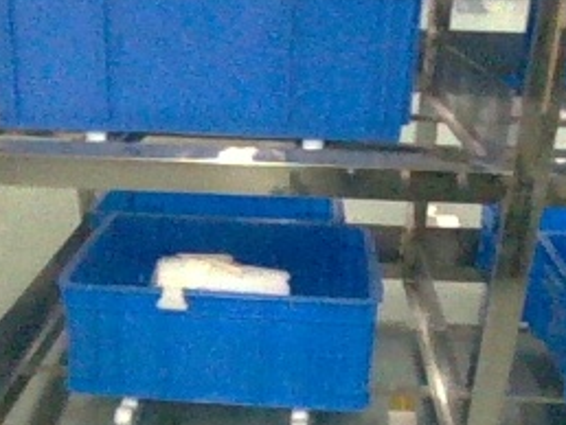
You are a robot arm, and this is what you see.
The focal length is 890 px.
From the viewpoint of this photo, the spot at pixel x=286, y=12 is ninety centimetres away.
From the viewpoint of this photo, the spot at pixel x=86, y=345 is one hundred seventeen centimetres away.
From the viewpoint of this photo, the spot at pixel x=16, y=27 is ninety-two centimetres away.
